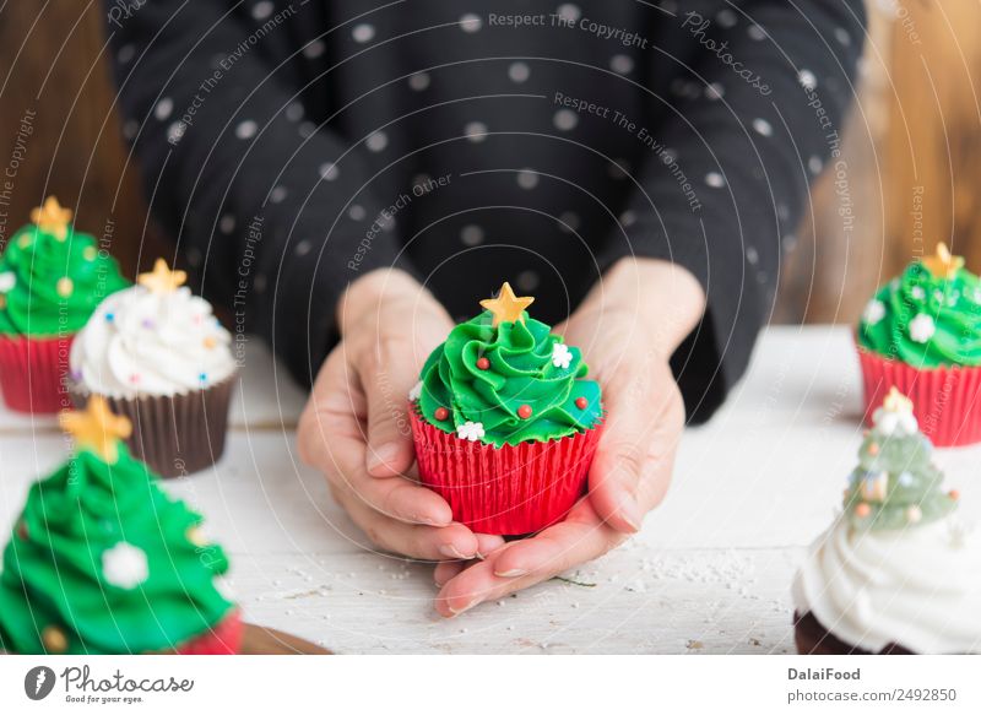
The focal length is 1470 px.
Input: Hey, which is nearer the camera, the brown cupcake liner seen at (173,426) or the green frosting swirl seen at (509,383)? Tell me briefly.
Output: The green frosting swirl.
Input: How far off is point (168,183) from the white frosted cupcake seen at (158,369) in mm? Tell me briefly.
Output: Approximately 101 millimetres.
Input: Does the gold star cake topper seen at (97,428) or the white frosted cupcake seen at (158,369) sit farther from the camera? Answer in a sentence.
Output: It would be the white frosted cupcake.
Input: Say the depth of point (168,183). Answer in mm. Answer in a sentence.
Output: That's 676 millimetres.
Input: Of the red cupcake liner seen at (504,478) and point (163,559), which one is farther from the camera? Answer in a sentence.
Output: The farther one is the red cupcake liner seen at (504,478).
